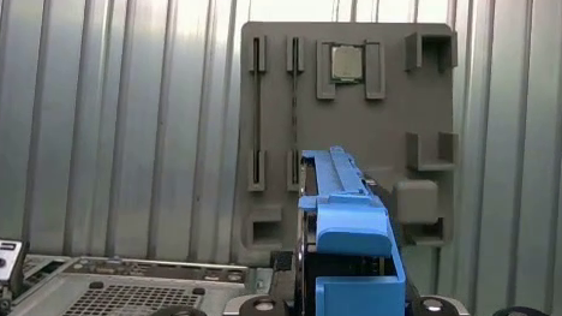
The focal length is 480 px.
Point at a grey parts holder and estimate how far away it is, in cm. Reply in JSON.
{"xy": [365, 88], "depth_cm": 45.2}
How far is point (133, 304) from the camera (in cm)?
35.1
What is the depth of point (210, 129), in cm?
45.8
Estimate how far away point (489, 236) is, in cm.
46.8
